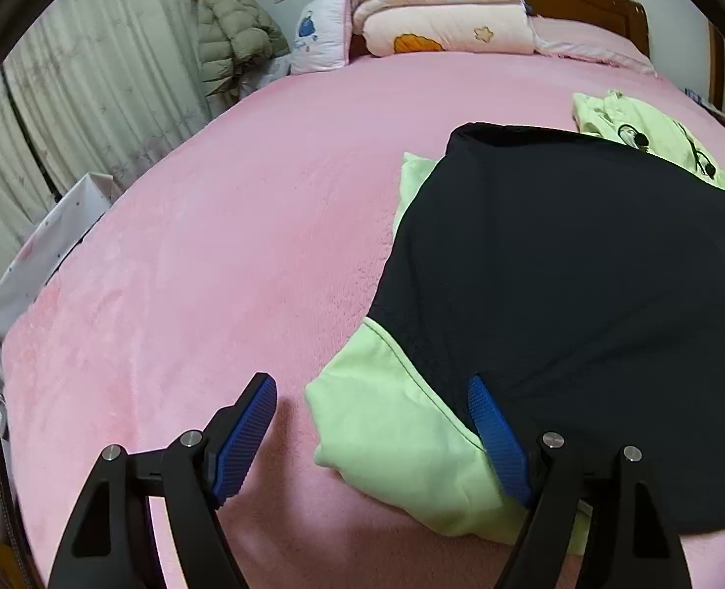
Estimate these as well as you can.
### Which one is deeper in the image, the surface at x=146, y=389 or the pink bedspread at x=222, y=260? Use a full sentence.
Of the pink bedspread at x=222, y=260 and the surface at x=146, y=389, the camera is farther from the pink bedspread at x=222, y=260.

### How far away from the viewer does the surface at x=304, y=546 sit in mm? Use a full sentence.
From the viewpoint of this photo, the surface at x=304, y=546 is 105 mm away.

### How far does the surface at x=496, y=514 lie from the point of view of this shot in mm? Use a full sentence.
The surface at x=496, y=514 is at a depth of 83 mm.

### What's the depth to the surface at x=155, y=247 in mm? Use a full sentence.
Relative to the camera, the surface at x=155, y=247 sits at a depth of 363 mm.

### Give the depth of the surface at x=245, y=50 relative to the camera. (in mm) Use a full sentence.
From where the picture was taken, the surface at x=245, y=50 is about 1128 mm away.

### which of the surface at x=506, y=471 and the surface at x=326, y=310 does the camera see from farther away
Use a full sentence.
Depth comparison of the surface at x=506, y=471 and the surface at x=326, y=310: the farther is the surface at x=326, y=310.

